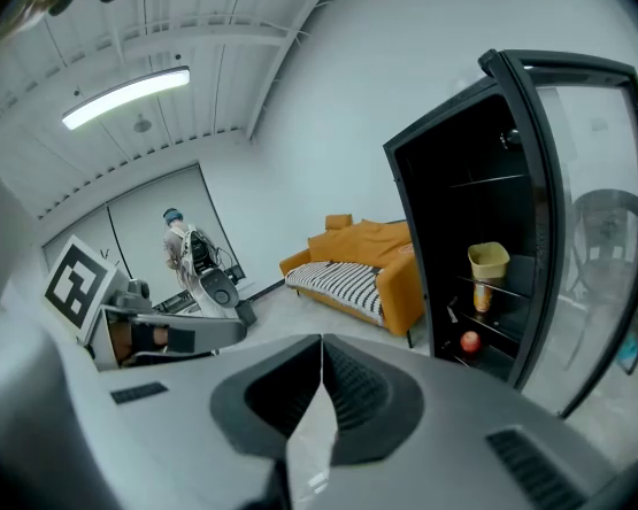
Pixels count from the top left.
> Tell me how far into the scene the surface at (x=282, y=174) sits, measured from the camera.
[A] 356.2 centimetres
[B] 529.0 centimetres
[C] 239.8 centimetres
C
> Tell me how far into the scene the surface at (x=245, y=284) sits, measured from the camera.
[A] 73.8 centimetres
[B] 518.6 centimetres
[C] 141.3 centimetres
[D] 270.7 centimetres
D
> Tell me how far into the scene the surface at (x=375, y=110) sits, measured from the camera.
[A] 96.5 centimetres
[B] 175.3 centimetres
A
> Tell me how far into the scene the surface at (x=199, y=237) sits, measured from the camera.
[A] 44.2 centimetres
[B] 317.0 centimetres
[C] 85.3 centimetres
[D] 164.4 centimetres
D
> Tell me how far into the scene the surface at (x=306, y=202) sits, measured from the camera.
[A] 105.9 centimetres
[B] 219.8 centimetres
B
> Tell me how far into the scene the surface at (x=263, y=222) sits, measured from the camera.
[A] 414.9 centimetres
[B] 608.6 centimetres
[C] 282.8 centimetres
C
